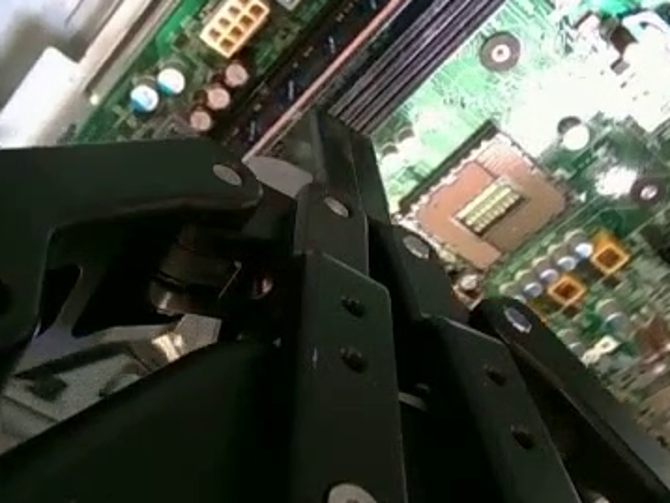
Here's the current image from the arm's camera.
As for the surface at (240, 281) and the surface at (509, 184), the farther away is the surface at (509, 184).
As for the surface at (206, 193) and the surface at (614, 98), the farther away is the surface at (614, 98).
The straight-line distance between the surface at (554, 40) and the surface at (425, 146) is 0.050 m.
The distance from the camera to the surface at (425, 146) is 0.233 m.
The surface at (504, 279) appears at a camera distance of 0.267 m.
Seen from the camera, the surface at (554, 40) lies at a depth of 0.214 m.
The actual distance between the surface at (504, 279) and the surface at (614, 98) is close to 0.074 m.
